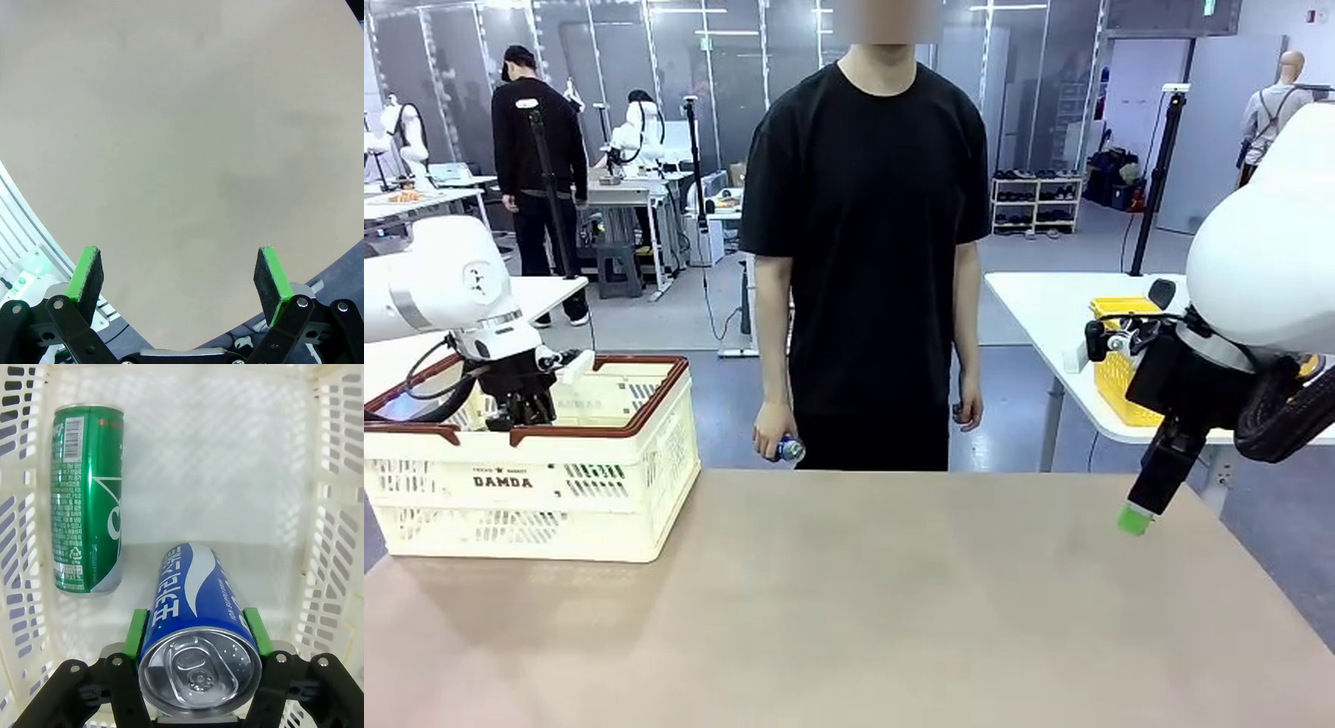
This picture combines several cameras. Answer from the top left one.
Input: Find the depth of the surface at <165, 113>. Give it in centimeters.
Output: The z-distance from the camera to the surface at <165, 113> is 36.1 centimeters.
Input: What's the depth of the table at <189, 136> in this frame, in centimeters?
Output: From where the picture was taken, the table at <189, 136> is about 36.9 centimeters away.
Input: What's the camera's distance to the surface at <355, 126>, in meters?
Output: The surface at <355, 126> sits 0.381 meters from the camera.
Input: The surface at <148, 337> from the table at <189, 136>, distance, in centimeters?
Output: The table at <189, 136> lies at a distance from the surface at <148, 337> of about 35.1 centimeters.
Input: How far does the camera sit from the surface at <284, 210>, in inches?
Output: The surface at <284, 210> is at a depth of 15.8 inches.
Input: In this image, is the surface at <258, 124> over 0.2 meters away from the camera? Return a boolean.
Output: true
